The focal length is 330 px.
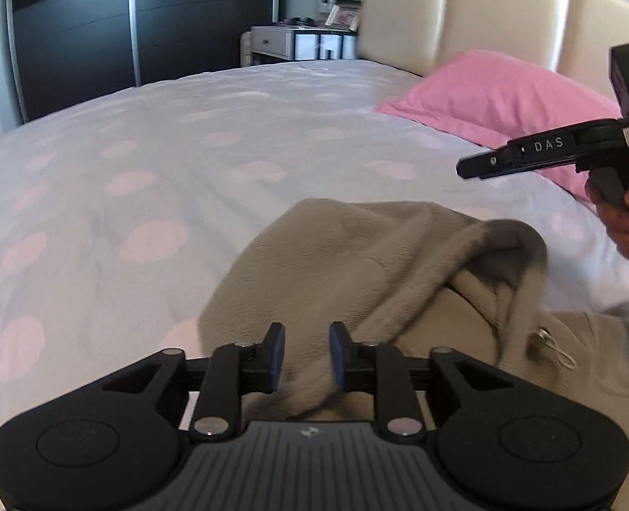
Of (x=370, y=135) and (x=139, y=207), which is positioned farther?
(x=370, y=135)

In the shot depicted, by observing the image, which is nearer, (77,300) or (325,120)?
(77,300)

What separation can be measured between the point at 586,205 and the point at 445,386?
24.17 inches

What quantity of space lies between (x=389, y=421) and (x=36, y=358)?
0.936 ft

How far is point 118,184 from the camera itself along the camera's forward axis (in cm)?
40.0

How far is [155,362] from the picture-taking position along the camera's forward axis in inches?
3.37

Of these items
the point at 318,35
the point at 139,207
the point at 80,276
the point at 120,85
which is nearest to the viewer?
the point at 80,276

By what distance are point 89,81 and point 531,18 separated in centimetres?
208.9

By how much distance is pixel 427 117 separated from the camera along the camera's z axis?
0.651 m

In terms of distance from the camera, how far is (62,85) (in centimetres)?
127.9

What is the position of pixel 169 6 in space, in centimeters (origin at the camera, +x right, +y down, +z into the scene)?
(-82.1, -142.0, 135.6)

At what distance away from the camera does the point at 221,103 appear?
68.0 centimetres

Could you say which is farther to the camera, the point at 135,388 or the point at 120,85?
the point at 120,85

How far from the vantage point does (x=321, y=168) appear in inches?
17.67

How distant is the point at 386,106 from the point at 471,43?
57.8cm

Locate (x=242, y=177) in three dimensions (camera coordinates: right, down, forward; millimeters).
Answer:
(-94, -103, 419)

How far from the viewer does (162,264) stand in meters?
0.290

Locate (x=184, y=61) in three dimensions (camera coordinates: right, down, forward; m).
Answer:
(-0.770, -1.159, 1.619)

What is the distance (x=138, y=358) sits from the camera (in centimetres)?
21.3

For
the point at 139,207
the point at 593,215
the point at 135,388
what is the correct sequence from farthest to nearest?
1. the point at 593,215
2. the point at 139,207
3. the point at 135,388

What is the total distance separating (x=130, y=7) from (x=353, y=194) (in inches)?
73.87

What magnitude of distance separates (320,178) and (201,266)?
0.677 feet

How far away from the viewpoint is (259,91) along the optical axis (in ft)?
2.512
